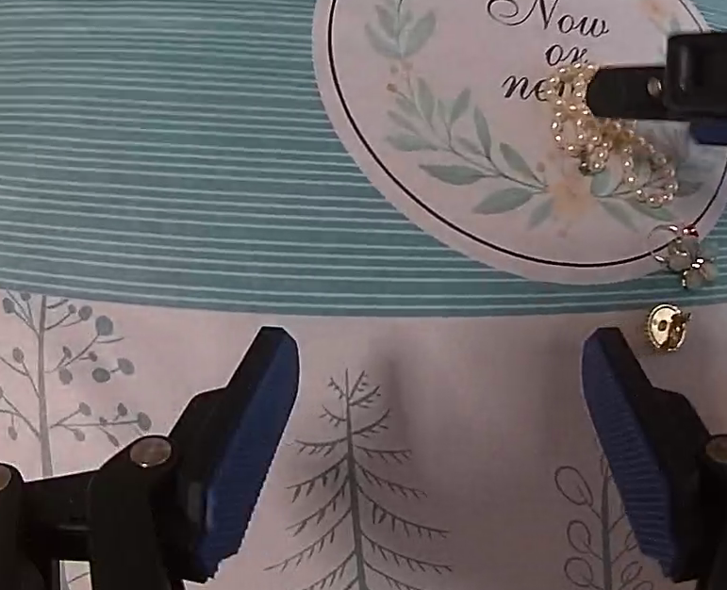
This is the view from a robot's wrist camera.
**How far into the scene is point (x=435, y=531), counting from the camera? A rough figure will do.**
roughly 7 inches

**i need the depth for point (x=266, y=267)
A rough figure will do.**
roughly 8 inches

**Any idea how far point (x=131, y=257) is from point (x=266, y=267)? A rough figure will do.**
roughly 2 inches

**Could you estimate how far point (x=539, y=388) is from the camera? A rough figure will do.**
roughly 8 inches

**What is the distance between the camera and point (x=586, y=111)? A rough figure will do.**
roughly 9 inches

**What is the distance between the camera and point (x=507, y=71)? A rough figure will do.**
roughly 9 inches

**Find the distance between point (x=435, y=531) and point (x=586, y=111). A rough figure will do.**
roughly 7 inches

